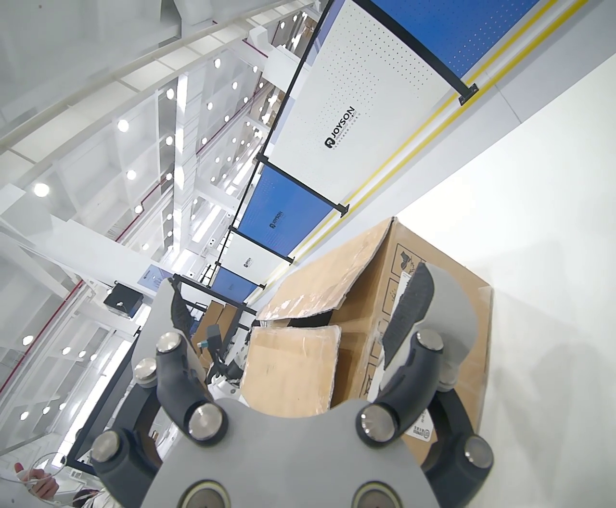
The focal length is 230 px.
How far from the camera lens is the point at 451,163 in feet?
4.612

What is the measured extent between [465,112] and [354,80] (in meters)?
0.847

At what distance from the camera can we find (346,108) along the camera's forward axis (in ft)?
6.208

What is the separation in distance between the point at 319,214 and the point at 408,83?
5.145 feet

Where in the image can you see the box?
[298,371]

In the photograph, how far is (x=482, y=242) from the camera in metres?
0.309

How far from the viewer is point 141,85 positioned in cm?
345.1

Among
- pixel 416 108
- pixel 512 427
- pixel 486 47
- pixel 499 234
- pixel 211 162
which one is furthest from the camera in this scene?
pixel 211 162

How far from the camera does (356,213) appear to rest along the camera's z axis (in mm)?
2438

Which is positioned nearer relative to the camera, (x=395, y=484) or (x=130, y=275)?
(x=395, y=484)

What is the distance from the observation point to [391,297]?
0.667ft

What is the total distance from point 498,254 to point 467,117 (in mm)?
1784

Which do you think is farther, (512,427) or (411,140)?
(411,140)

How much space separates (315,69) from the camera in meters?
1.711

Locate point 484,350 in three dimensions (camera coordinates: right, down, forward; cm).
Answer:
(20.1, 9.9, 24.1)

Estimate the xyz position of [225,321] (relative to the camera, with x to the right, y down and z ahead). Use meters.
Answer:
(-0.346, 0.301, 1.101)

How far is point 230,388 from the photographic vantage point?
0.504m

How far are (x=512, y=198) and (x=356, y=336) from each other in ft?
0.977
